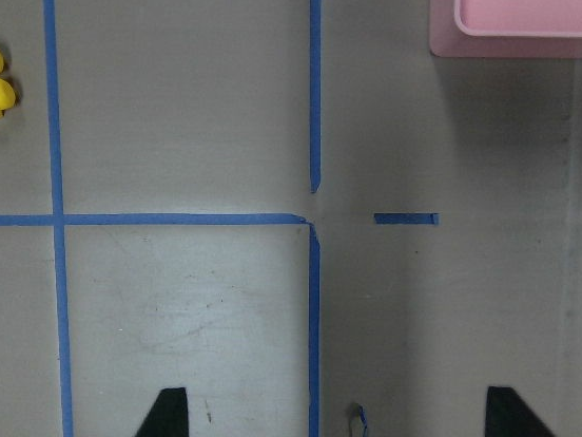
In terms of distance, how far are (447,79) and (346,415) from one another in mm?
333

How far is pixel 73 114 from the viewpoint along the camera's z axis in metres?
0.455

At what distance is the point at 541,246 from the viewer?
45.7cm

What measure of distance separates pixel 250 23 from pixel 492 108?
0.234m

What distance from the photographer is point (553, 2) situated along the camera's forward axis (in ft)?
1.420

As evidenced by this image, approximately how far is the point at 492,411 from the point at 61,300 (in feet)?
1.419

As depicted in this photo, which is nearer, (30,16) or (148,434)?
(148,434)

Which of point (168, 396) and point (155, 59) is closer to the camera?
point (168, 396)

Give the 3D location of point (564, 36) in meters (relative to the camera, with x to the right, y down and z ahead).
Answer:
(0.193, -0.128, 0.339)

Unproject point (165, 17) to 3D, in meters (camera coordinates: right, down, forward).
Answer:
(-0.114, -0.181, 0.444)

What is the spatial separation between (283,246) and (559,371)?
29.4cm

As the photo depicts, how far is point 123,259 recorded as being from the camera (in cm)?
46.6

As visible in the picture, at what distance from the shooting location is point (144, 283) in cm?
46.8

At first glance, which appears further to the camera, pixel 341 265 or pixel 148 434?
pixel 341 265

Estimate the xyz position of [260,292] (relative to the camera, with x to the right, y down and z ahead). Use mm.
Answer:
(-29, 71, 466)

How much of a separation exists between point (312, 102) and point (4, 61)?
283 mm

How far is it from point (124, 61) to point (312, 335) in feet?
1.010

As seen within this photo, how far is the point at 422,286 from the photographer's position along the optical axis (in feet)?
1.518

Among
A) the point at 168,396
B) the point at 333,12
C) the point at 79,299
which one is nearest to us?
the point at 168,396

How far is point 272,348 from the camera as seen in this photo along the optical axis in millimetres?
471

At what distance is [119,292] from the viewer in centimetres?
46.9

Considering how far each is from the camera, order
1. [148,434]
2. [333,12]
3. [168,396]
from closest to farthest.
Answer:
[148,434]
[168,396]
[333,12]

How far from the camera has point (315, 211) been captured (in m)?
0.458
